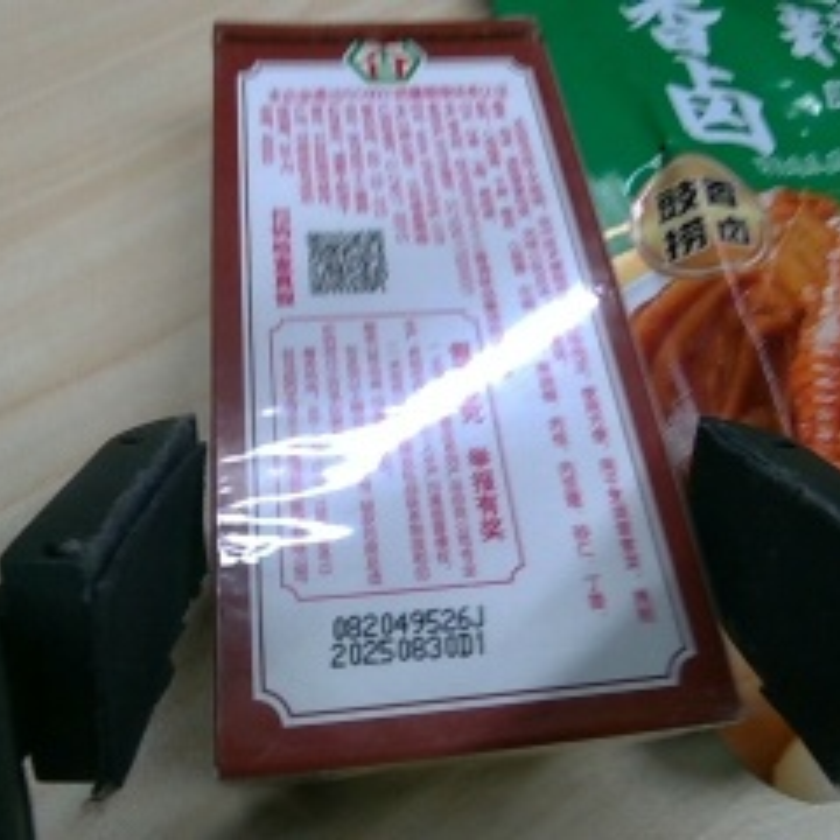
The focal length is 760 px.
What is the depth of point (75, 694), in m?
0.066
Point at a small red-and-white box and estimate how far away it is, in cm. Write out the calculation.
Position in the image: (432, 369)
Opposite edges: (210, 402), (644, 389)
Apparent size = sqrt((644 - 210)^2 + (402 - 389)^2) = 434 px
True size ≈ 5.6 cm
Distance = focal length * true size / apparent size = 760 * 5.6 / 434 = 9.8 cm
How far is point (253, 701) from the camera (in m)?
0.080
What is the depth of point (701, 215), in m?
0.133
